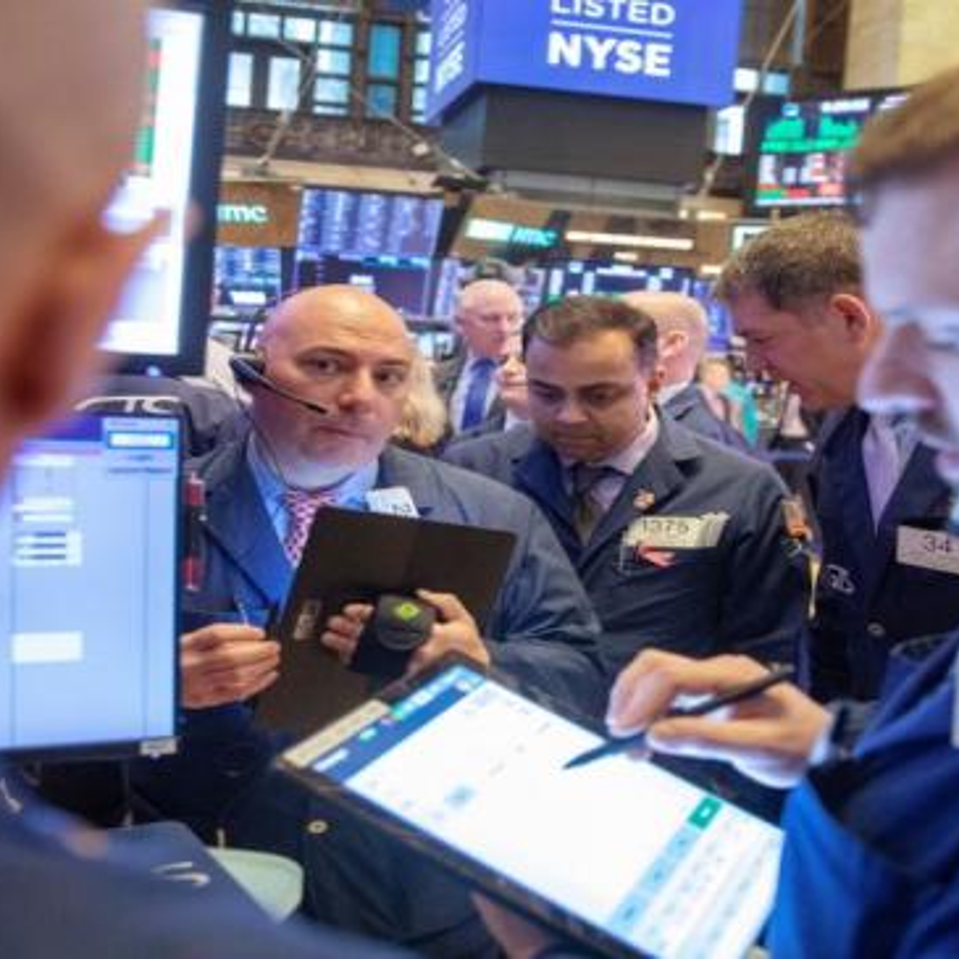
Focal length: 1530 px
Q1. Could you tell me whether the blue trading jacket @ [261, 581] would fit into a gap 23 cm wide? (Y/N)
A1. N

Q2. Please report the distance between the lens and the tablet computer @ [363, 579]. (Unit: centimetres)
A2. 130

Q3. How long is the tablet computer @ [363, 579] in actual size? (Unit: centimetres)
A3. 24

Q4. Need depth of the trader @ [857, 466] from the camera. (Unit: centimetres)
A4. 188

